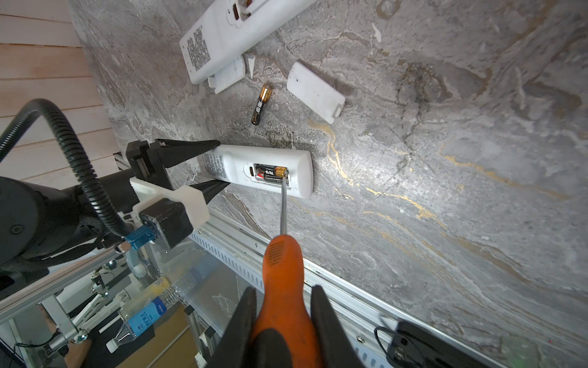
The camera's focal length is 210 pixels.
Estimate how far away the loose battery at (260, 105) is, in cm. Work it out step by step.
Physical span ≈ 4.4 cm
Edge pixels: (254, 124), (268, 85)
Apparent span = √((268 - 254)² + (124 - 85)²) = 41 px
Depth = focal length × physical span / apparent span = 210 × 4.4 / 41 = 22.5 cm
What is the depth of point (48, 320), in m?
0.677
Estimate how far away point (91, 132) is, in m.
0.605
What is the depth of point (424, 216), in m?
0.172
